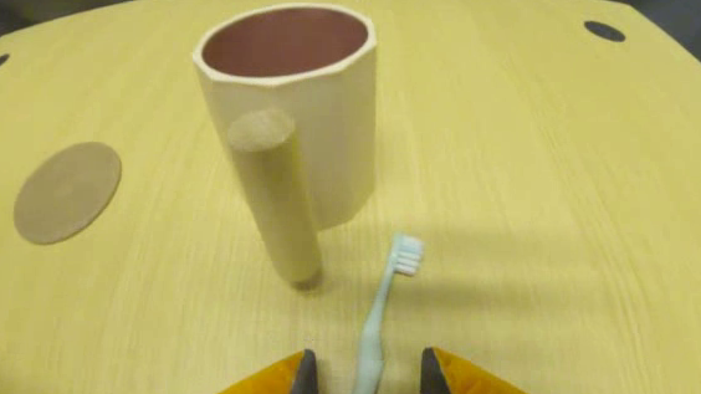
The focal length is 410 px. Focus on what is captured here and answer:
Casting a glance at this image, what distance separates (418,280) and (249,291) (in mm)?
80

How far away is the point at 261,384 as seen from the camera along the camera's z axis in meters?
0.118

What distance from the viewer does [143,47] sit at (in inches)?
14.32

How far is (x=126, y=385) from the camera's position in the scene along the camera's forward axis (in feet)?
0.490

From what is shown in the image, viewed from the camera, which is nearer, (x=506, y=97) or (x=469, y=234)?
(x=469, y=234)

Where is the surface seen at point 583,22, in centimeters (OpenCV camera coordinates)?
(27.4, -23.9, 39.1)

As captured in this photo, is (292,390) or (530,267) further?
(530,267)

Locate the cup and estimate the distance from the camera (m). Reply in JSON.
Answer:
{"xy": [292, 96], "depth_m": 0.141}

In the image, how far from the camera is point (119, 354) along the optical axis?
160mm

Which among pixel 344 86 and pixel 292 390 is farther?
pixel 344 86

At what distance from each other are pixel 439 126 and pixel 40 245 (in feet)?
0.903

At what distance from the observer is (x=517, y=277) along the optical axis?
0.184 meters

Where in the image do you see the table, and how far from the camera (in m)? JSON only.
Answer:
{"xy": [572, 221], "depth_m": 0.205}

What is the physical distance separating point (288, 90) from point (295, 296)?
104mm

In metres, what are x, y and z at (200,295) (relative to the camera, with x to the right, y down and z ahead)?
(-0.073, 0.053, 0.183)

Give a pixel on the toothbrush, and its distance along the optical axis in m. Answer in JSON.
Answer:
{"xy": [363, 372], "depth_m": 0.155}

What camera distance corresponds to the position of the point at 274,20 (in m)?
0.185

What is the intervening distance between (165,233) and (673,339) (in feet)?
0.922

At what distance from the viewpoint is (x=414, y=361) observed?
159 mm

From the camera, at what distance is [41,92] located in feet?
1.069
